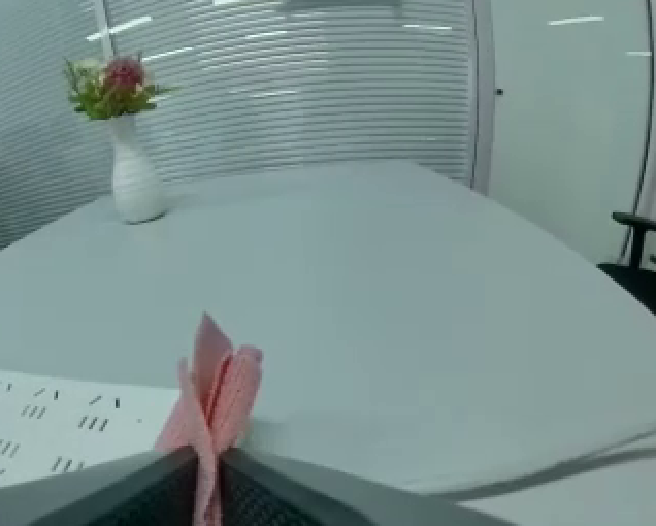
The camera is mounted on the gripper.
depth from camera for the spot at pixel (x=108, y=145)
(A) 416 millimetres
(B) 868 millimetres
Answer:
B
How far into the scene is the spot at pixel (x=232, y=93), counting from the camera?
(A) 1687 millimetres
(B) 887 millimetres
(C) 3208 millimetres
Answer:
B
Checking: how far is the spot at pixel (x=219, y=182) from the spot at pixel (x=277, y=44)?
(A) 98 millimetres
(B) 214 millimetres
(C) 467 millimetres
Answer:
C
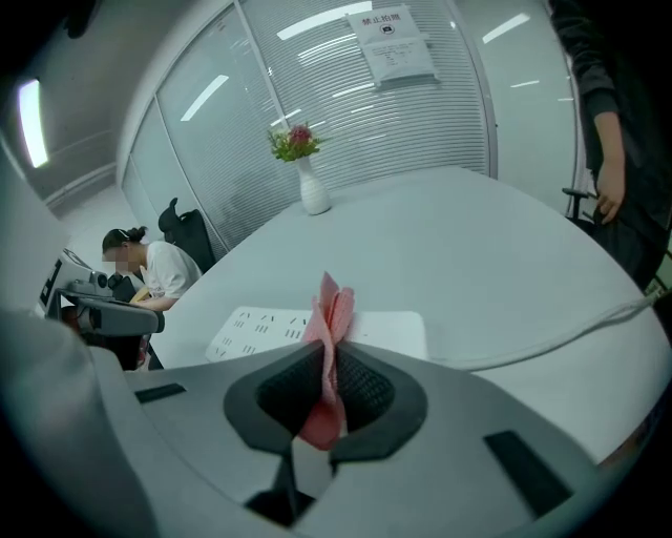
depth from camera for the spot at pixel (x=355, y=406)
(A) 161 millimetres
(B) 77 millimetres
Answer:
B
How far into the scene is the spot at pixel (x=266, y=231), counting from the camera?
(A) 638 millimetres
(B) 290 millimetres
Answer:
A
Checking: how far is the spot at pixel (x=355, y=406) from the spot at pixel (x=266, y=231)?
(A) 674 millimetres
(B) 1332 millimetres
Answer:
A
